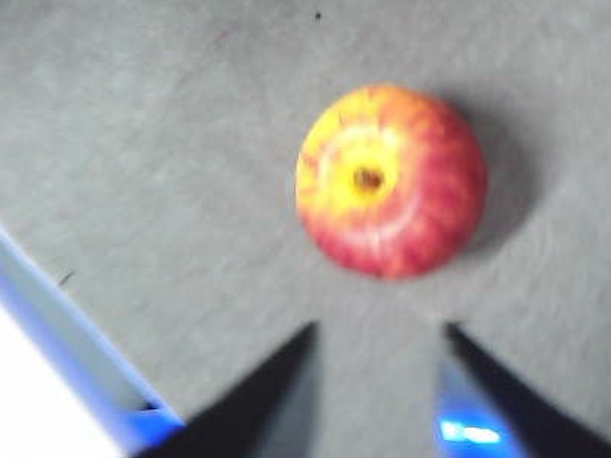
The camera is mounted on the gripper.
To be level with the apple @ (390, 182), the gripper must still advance 12.0 centimeters.
